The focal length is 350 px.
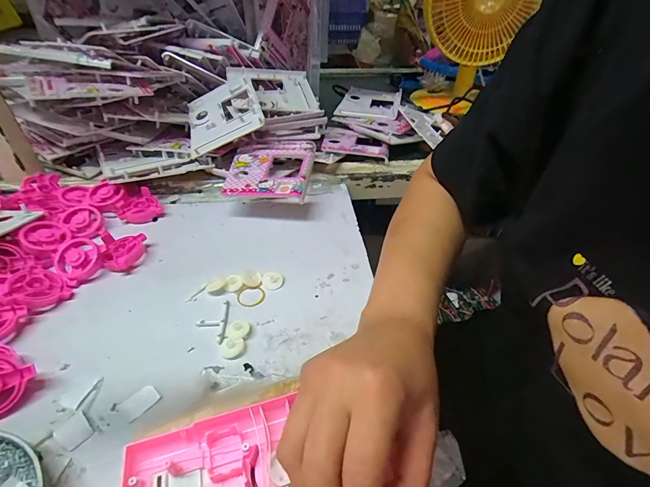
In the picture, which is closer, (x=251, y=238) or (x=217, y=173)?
(x=251, y=238)

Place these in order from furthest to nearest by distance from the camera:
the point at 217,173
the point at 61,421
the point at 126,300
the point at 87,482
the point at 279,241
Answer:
the point at 217,173 > the point at 279,241 > the point at 126,300 > the point at 61,421 > the point at 87,482

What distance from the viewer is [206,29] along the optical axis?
0.62m

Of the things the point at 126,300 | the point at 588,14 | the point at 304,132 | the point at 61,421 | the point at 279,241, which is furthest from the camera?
the point at 304,132

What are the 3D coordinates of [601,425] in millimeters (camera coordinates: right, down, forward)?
(158, 104, 200)

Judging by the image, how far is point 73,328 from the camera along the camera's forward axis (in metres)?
0.35

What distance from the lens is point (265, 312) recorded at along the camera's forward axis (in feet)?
1.20

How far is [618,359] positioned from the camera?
18.1 centimetres

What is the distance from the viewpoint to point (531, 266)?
0.793 feet

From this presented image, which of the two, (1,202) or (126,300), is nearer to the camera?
(126,300)

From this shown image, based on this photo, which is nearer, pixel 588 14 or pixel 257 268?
pixel 588 14

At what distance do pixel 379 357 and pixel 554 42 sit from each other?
21.7 centimetres

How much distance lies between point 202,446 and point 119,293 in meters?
0.23

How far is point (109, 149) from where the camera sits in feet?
1.82

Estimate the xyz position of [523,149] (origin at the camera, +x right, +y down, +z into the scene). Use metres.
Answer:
(0.143, -0.068, 0.254)

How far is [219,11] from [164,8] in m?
0.12

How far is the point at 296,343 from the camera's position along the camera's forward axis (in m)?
0.34

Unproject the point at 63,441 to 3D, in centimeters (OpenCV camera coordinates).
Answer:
(-20.3, 15.4, 27.2)

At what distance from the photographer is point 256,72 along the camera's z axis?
2.011 ft

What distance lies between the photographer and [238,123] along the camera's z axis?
0.51 metres

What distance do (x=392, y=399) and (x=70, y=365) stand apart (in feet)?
1.00

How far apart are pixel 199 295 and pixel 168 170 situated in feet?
0.74

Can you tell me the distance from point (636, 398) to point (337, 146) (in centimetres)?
48.2
